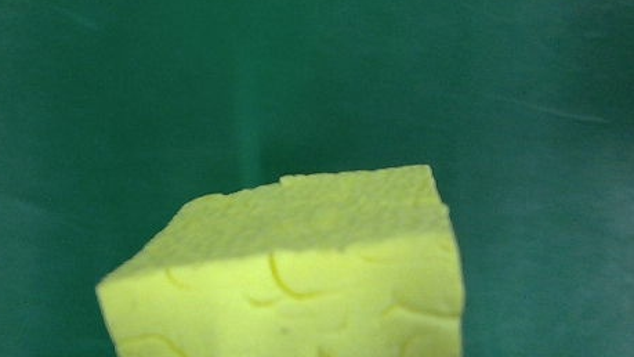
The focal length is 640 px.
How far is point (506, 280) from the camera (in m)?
0.219
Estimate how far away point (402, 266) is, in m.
0.109
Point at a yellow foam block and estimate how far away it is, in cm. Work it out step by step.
Pixel: (282, 324)
Edge pixels: (114, 342), (459, 326)
Size in pixels = √((459 - 114)² + (342 - 326)²) = 345 px
Real size ≈ 6.0 cm
Depth = focal length · real size / size in pixels = 640 · 6.0 / 345 = 11.1 cm
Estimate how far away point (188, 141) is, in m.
0.206
